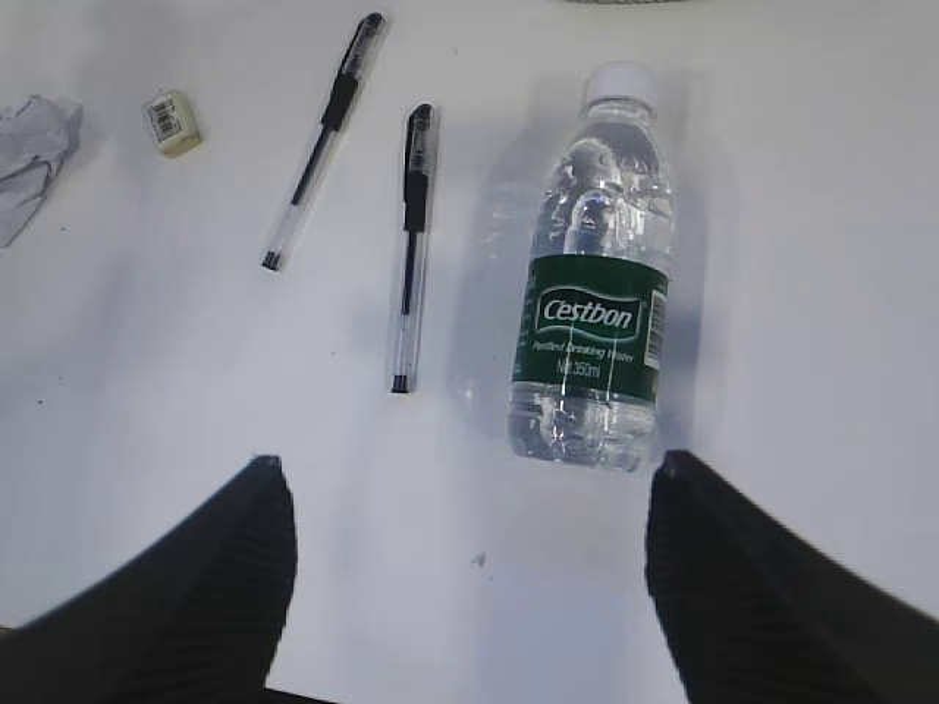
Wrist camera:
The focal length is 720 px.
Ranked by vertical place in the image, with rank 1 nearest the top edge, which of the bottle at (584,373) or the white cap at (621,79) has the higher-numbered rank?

The bottle

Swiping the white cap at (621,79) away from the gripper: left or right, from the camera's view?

Right

